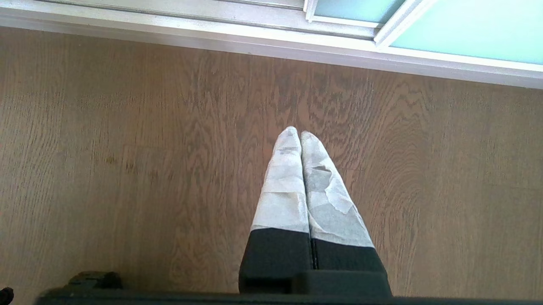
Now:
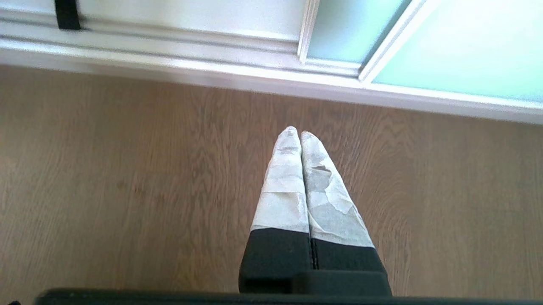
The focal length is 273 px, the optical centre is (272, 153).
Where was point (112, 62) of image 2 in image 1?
[87, 20]
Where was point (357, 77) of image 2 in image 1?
[372, 39]
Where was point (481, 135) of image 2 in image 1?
[507, 105]
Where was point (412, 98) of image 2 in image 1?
[434, 64]
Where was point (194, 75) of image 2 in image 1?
[183, 36]
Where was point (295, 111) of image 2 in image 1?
[299, 78]
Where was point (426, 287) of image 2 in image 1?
[430, 265]
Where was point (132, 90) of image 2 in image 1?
[115, 54]
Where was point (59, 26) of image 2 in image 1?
out of view
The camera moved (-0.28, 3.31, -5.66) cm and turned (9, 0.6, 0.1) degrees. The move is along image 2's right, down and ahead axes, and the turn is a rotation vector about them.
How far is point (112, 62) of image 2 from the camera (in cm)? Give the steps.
Match in image 1: (87, 20)
Lens distortion: small
With the camera's turn undone = (87, 20) rotated by (-9, -0.6, -0.1) degrees = (94, 69)
Shift in x = 94 - 112 = -18 px
Pixels from centre = 94 - 272 = -178 px
Depth = (focal length * move right - pixels from centre * move ahead) / shift = (273 * (-0.28) - (-178) * (-5.66)) / (-18) = (-76.44 - 1007.48) / (-18) = -1083.92 / (-18) = 60.2 cm
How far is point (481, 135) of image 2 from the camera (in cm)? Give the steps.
Match in image 1: (507, 105)
Lens distortion: small
With the camera's turn undone = (507, 105) rotated by (-9, -0.6, -0.1) degrees = (499, 148)
Shift in x = 499 - 481 = 18 px
Pixels from centre = 499 - 272 = 227 px
Depth = (focal length * move right - pixels from centre * move ahead) / shift = (273 * (-0.28) - 227 * (-5.66)) / 18 = (-76.44 - (-1284.82)) / 18 = 1208.38 / 18 = 67.1 cm
